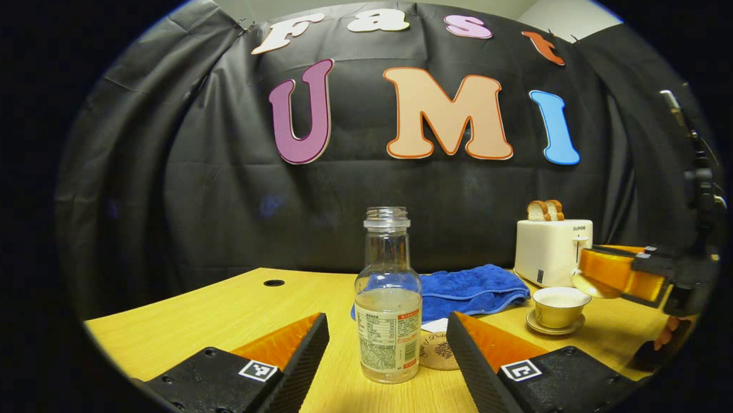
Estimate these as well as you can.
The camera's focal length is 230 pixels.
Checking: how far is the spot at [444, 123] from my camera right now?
54.2 cm.
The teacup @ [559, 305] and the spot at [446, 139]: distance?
49.5 cm.
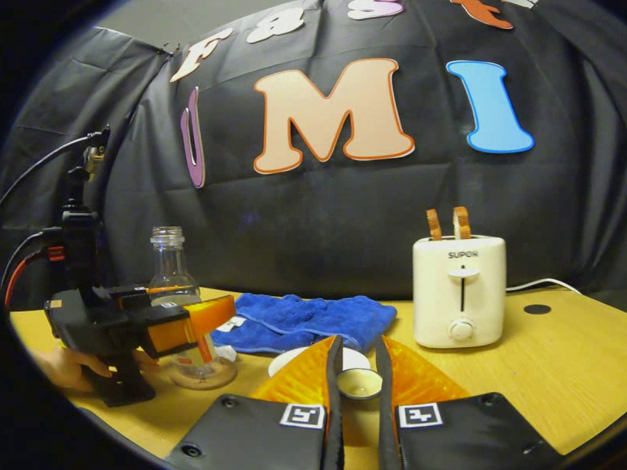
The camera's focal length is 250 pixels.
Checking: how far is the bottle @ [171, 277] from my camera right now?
23.6 cm.
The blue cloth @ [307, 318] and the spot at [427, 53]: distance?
75.5 cm.
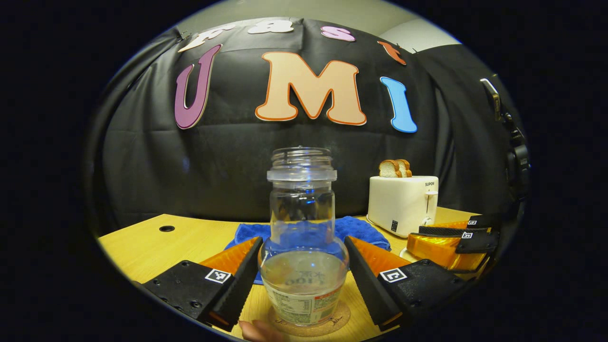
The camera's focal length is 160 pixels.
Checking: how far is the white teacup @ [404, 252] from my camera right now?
20.3 cm.
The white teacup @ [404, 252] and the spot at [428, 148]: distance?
58.6 cm.
